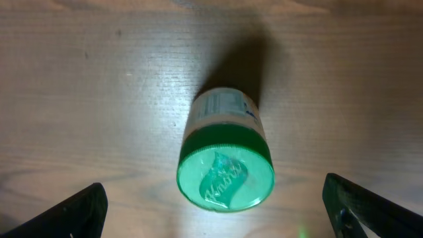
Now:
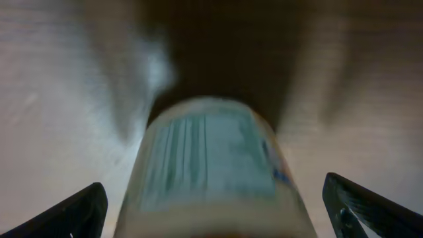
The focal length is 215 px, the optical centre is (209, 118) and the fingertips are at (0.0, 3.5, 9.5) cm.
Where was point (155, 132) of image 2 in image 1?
[199, 101]
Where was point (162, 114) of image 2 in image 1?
[201, 95]
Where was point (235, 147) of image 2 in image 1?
[231, 103]
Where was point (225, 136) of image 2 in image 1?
[229, 101]
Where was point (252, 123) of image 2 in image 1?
[241, 97]
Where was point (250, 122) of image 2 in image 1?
[240, 96]
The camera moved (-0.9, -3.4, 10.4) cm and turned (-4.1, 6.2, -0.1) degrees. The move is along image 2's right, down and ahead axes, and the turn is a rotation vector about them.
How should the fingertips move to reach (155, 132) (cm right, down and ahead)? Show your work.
In image 1: (199, 101)
Lens distortion: small
With the camera's turn undone = (199, 101) rotated by (4.1, -6.2, 0.1) degrees = (175, 85)
Shift in y = 85 − 132 = -47 px
Pixels from centre = 85 − 118 = -33 px
Depth = (focal length × move down − pixels from centre × move ahead) ÷ shift = (215 × (-3.4) − (-33) × 10.4) ÷ (-47) = (-731 − (-343.2)) ÷ (-47) = -387.8 ÷ (-47) = 8.3 cm
Right of the camera = (x − centre x) × depth ÷ focal length = (155 − 209) × 8.3 ÷ 215 = -2.1 cm
Down from the camera = (y − centre y) × depth ÷ focal length = (132 − 118) × 8.3 ÷ 215 = 0.5 cm
From the fingertips = (right, down, depth) − fingertips = (-2.1, 0.5, 8.3) − (0.0, 3.5, 9.5) = (-2.1, -3.0, -1.2) cm
Between the fingers? no
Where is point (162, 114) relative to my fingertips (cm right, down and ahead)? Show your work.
In image 1: (201, 95)
Lens distortion: small
With the camera's turn undone = (201, 95) rotated by (4.1, -6.2, 0.1) degrees = (177, 79)
Shift in y = 79 − 114 = -35 px
Pixels from centre = 79 − 118 = -39 px
Depth = (focal length × move down − pixels from centre × move ahead) ÷ shift = (215 × (-3.4) − (-39) × 10.4) ÷ (-35) = (-731 − (-405.6)) ÷ (-35) = -325.4 ÷ (-35) = 9.3 cm
Right of the camera = (x − centre x) × depth ÷ focal length = (162 − 209) × 9.3 ÷ 215 = -2.0 cm
Down from the camera = (y − centre y) × depth ÷ focal length = (114 − 118) × 9.3 ÷ 215 = -0.2 cm
From the fingertips = (right, down, depth) − fingertips = (-2.0, -0.2, 9.3) − (0.0, 3.5, 9.5) = (-2.0, -3.7, -0.2) cm
Between the fingers? no
